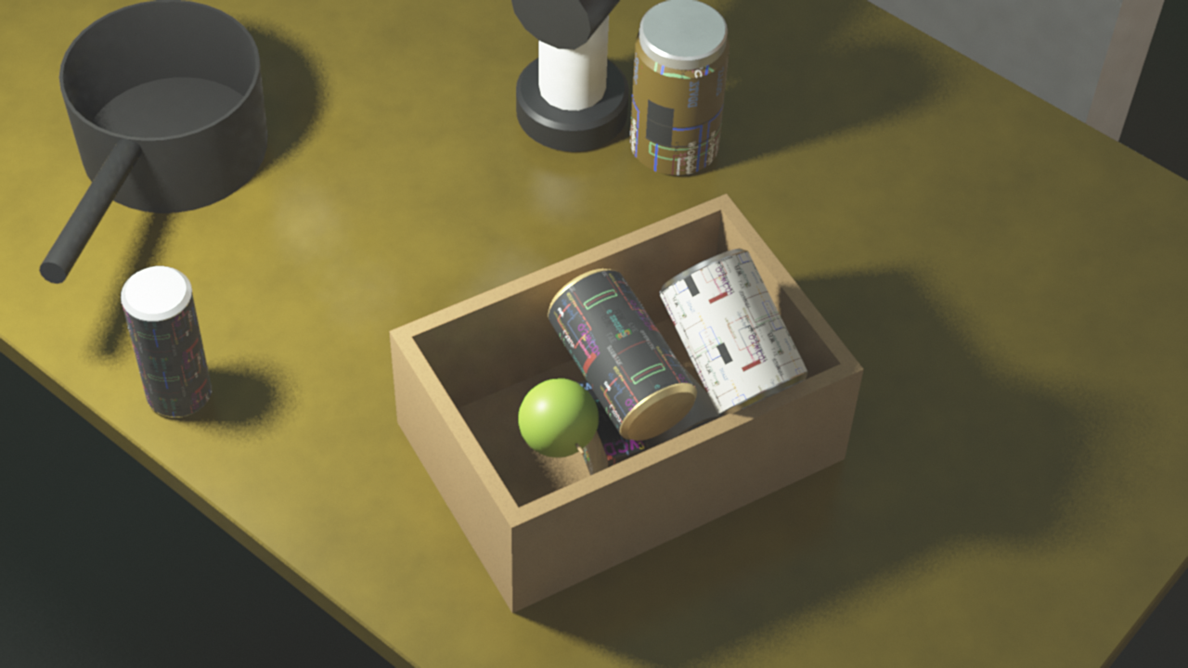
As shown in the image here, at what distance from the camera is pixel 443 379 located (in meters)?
1.639

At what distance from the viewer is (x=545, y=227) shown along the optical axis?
1804mm

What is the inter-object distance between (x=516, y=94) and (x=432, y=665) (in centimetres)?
56.3

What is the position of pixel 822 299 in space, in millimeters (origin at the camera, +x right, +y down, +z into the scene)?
(194, -30, 1762)

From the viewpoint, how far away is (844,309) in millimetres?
1756

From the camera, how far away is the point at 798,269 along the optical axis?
5.845 ft

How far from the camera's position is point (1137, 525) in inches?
64.15

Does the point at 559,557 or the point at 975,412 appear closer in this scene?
the point at 559,557

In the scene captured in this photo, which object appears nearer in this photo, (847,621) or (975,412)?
(847,621)

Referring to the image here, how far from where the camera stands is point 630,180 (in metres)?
1.840

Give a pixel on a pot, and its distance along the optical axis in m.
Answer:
(159, 95), 1.885 m

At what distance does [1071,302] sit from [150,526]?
1.390 metres

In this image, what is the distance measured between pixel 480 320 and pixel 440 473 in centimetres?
12.3

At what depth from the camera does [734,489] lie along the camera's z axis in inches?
63.14

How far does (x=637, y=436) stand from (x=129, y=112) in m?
0.615

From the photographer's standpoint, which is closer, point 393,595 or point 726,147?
point 393,595

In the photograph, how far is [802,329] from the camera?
1609 mm

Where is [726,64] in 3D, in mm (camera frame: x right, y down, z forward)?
(113, -229, 1765)
